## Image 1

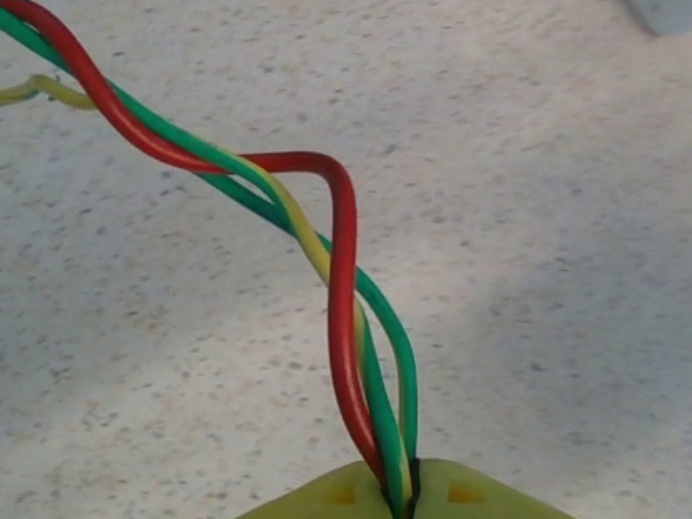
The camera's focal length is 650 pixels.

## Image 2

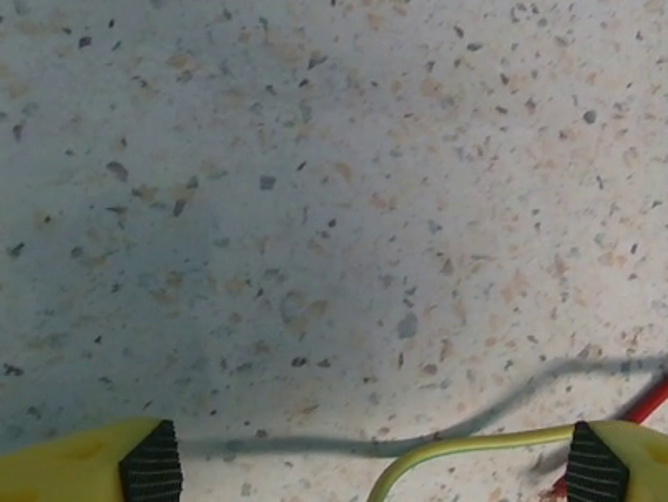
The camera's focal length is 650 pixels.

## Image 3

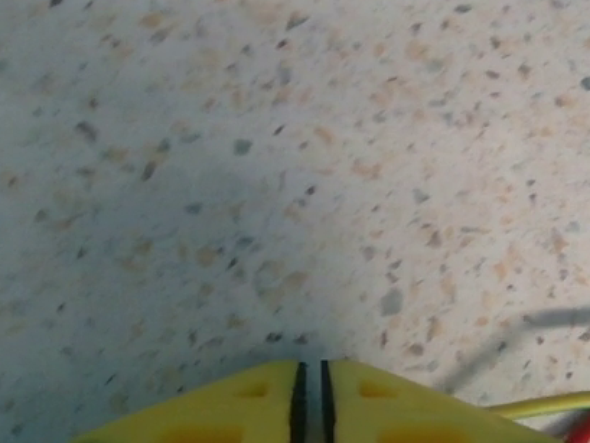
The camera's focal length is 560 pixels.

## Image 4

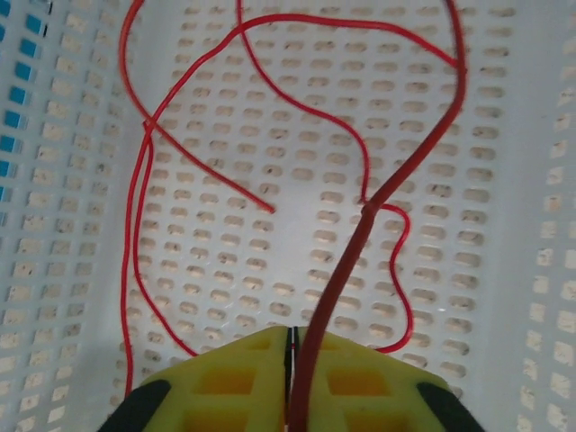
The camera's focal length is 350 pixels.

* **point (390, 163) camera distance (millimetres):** 162
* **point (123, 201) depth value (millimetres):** 190
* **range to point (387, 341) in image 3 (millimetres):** 103
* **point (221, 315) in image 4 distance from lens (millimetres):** 177
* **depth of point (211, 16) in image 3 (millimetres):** 96
